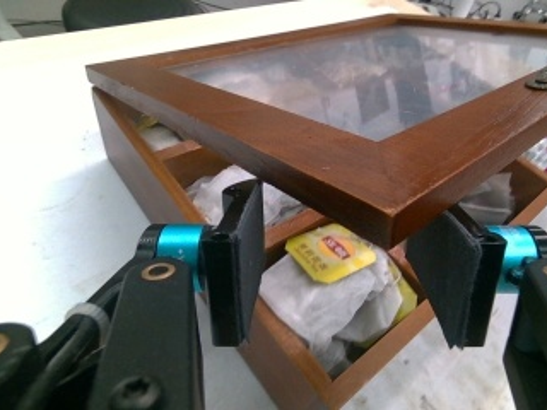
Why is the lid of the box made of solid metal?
The lid isn't solid metal; it has a brown wooden frame around a clear panel.

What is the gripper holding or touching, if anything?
It seems to be gripping the lid's corner.

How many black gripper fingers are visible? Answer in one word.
Two

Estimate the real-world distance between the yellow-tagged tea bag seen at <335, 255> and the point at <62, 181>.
6.6 inches.

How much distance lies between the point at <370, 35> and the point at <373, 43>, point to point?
1.4 inches.

